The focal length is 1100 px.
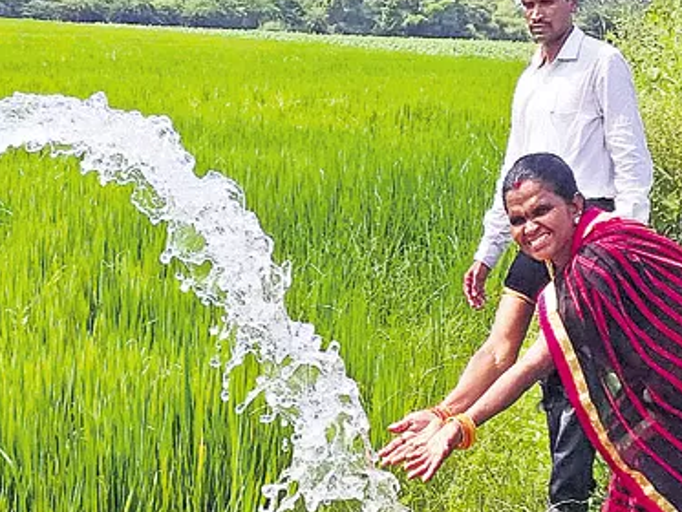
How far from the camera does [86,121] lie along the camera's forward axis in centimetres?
249

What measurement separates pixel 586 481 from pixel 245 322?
100 centimetres

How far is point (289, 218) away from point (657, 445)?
2.71m

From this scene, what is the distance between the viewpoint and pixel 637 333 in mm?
1856

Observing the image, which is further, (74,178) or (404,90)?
(404,90)

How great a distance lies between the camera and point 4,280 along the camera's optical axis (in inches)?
134

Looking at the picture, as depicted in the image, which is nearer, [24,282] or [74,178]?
[24,282]

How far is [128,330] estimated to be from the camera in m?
3.14

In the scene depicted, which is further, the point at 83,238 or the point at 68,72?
the point at 68,72

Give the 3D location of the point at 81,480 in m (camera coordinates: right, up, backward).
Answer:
(-0.49, -0.43, -2.10)

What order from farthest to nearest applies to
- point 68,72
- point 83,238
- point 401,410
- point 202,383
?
point 68,72
point 83,238
point 401,410
point 202,383

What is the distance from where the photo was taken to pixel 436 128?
7.40 metres

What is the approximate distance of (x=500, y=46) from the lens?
4117 centimetres

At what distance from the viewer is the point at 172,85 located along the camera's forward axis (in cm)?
992

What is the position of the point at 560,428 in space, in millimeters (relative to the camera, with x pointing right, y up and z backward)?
(595, -469, -2931)

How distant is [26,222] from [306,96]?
590 cm

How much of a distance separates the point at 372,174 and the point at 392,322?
164 centimetres

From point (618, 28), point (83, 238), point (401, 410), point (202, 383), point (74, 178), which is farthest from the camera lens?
point (618, 28)

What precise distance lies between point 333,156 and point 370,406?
2986mm

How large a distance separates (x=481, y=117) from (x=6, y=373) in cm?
644

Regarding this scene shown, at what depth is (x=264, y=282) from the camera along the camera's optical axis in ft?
9.59

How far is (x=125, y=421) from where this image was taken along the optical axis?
2.29 meters

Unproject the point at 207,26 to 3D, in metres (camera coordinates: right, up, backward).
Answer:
(-6.92, 11.93, -57.99)
